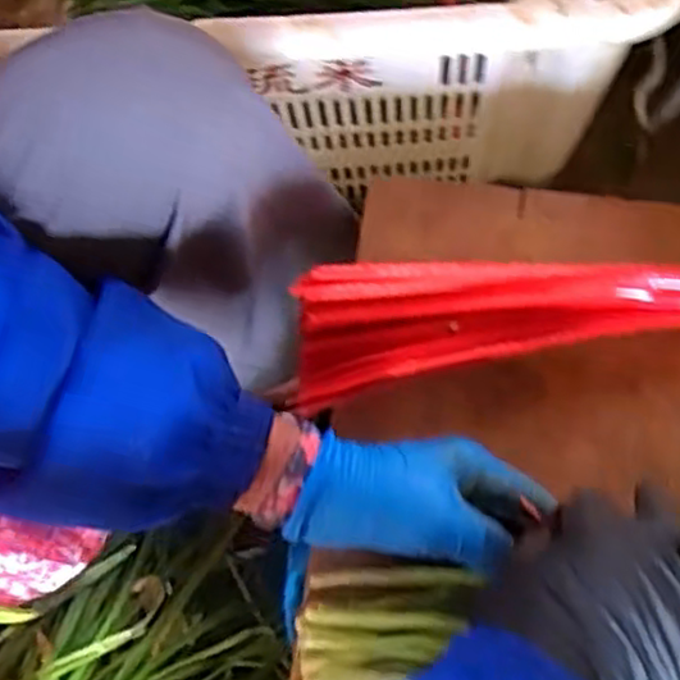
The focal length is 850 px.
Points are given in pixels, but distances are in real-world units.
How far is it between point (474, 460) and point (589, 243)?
0.175m

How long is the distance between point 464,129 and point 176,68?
31.0 centimetres

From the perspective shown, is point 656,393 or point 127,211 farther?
point 656,393

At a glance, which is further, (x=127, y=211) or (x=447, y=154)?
(x=447, y=154)

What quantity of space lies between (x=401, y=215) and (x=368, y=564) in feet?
0.682

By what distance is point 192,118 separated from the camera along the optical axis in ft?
1.300

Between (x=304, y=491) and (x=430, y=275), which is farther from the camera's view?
(x=430, y=275)

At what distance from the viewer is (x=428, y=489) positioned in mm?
397

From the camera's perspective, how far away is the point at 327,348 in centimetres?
46.8

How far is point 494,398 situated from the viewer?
0.505 meters

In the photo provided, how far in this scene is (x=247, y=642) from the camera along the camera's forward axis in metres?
0.580

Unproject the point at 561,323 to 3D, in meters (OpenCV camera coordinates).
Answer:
(0.123, -0.010, 0.464)

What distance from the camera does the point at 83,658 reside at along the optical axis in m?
0.546

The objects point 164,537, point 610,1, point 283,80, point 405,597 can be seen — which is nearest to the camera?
point 405,597

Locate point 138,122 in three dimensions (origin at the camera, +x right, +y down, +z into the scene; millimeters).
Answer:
(-92, -101, 395)

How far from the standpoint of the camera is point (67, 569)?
57.5cm

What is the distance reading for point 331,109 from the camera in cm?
61.1

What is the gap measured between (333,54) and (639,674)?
36.7cm

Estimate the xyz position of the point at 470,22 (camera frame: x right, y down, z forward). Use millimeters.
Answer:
(79, -193, 498)

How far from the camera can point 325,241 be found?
575 millimetres

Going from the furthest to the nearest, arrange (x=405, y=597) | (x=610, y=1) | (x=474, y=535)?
1. (x=610, y=1)
2. (x=405, y=597)
3. (x=474, y=535)

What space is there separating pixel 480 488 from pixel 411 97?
30.5 cm

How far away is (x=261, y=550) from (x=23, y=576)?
6.39 inches
